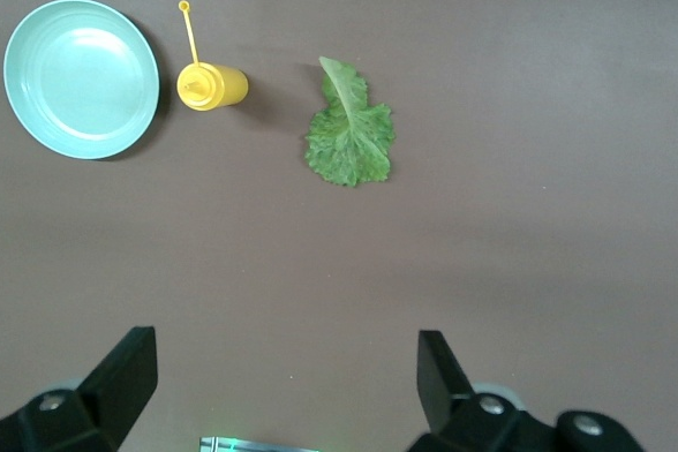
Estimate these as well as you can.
Straight-line range from the fingertips to the green lettuce leaf at (349, 137): 42.3 centimeters.
Straight-line range from the fingertips to the yellow squeeze bottle at (206, 85): 32.3 centimeters.
